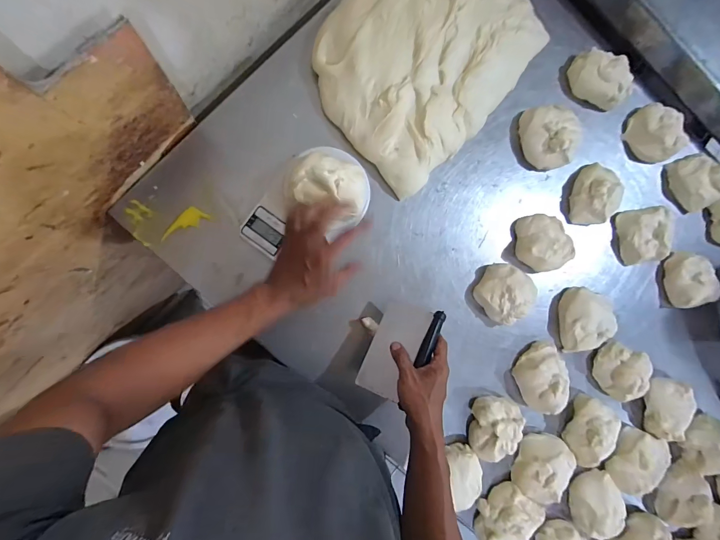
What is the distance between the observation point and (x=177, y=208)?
0.572m

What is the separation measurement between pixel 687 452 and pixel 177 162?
1092 millimetres

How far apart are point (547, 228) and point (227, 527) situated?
63.8cm

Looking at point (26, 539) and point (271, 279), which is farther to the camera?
point (271, 279)

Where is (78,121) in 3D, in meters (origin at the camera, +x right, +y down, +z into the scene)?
(-0.318, -0.168, 0.392)

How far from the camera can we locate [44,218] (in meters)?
0.462

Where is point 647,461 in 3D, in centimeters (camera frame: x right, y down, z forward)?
(52.3, 34.9, 63.2)

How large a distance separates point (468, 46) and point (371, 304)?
0.465 metres

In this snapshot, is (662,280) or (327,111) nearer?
(327,111)

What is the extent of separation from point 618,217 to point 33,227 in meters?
0.977

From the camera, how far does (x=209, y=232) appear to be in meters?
0.564

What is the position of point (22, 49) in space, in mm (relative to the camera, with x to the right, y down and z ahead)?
(-321, -209, 329)

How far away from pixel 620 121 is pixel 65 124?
930 millimetres

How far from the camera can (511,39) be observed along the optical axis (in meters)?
0.604

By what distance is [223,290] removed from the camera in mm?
575

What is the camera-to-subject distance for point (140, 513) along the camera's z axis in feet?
0.703

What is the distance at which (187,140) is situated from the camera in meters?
0.577

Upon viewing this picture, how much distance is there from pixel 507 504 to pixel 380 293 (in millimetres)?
424

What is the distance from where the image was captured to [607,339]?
0.644 m

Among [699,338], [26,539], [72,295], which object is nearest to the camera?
[26,539]

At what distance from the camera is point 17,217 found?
16.64 inches

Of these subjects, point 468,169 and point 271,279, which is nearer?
point 271,279

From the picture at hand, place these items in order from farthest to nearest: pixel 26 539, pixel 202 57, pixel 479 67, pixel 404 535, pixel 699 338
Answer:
pixel 699 338 > pixel 479 67 > pixel 202 57 > pixel 404 535 > pixel 26 539
